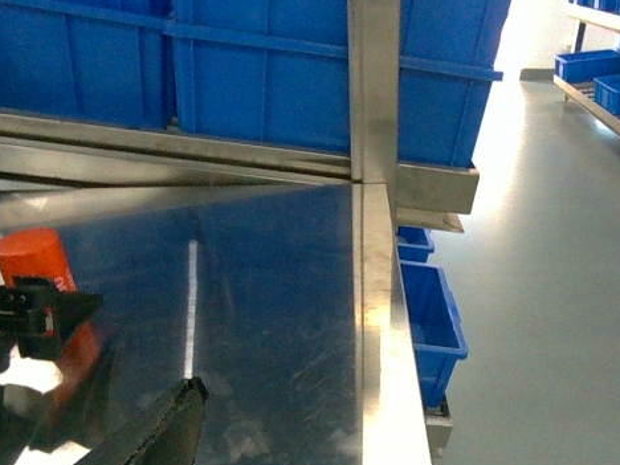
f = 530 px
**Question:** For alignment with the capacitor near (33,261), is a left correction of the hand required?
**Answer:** Yes

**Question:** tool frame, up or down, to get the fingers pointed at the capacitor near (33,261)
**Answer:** It's down.

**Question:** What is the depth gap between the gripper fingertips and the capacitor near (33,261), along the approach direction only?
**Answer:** Close to 0.282 metres.

